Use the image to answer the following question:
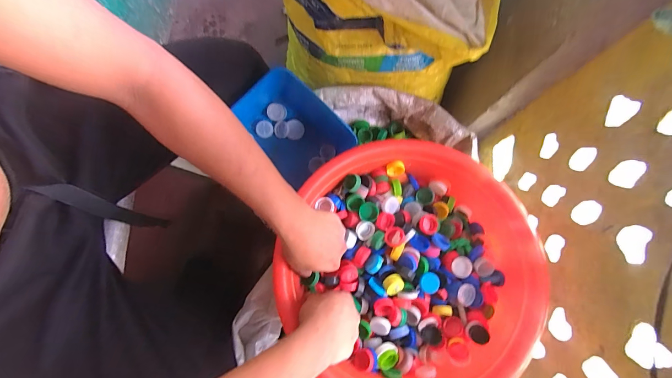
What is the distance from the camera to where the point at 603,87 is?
43.5 cm

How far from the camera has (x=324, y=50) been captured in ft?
1.74

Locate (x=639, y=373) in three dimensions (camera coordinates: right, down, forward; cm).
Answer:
(34.7, 21.2, 35.6)

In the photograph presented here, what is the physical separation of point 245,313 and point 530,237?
488 mm

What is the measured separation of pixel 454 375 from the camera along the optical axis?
456 mm

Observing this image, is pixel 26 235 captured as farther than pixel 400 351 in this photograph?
No

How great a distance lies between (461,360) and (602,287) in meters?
0.21

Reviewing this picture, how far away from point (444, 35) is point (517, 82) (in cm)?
30.3

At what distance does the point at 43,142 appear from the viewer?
424 millimetres

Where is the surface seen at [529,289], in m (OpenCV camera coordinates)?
(0.304, 0.158, 0.489)

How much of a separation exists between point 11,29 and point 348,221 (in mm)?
424

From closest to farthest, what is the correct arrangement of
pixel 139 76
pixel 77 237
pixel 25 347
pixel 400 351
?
pixel 139 76 < pixel 25 347 < pixel 77 237 < pixel 400 351

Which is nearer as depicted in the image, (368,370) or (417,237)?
(368,370)

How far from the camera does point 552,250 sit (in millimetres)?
513

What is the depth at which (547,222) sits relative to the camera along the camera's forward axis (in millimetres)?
533

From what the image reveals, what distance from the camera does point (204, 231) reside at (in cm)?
82.2

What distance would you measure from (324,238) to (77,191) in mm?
336

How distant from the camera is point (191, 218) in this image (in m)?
0.81

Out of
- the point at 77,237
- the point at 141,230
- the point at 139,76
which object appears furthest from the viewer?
the point at 141,230

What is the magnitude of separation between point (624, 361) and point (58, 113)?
0.79 m

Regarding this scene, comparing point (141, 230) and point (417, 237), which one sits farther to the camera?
point (141, 230)

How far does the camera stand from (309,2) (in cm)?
45.3

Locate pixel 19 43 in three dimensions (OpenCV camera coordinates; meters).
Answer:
(-0.227, -0.105, 0.223)
